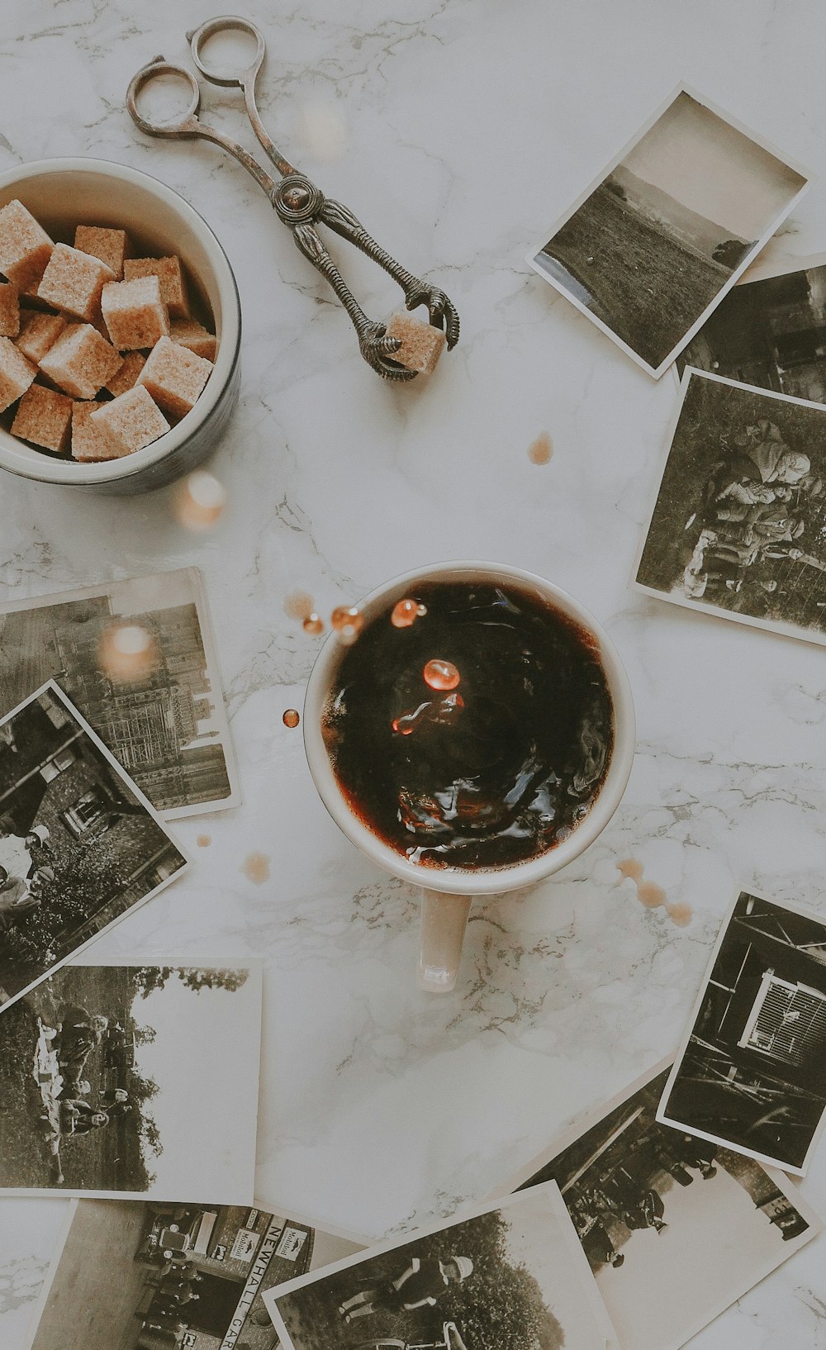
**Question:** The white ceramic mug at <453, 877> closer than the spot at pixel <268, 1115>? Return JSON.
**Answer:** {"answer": true}

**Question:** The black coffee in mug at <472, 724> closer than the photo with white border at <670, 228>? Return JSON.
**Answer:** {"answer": true}

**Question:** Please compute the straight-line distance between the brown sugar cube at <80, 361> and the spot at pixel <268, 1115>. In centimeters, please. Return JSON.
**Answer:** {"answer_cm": 23.0}

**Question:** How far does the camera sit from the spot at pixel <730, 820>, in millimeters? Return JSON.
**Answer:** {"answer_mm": 359}

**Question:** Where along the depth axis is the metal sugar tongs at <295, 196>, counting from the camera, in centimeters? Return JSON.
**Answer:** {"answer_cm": 34.1}

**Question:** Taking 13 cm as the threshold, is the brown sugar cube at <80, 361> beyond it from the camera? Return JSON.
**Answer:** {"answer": true}

